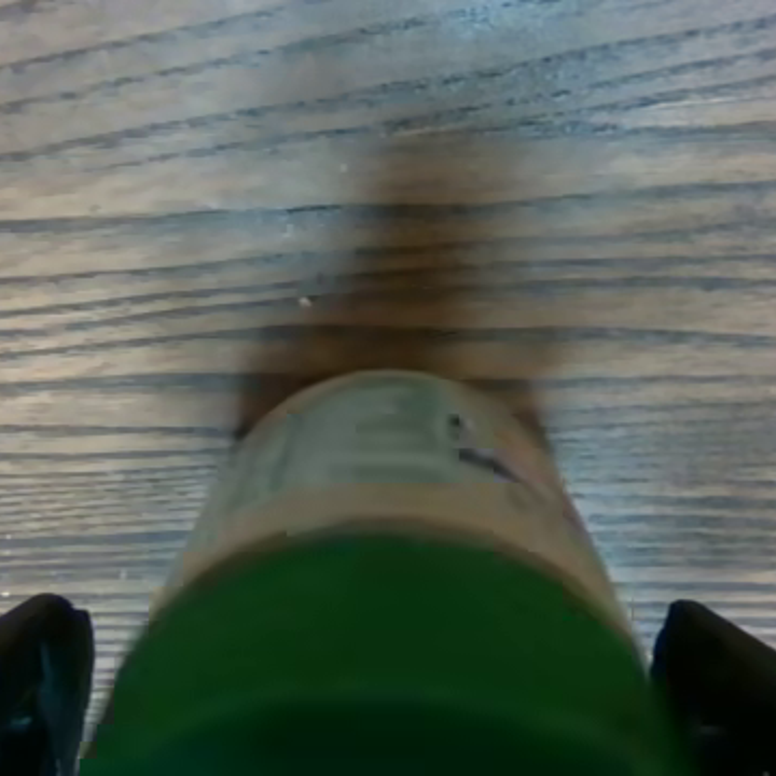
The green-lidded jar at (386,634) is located 3.2 cm from the end effector's fingertips.
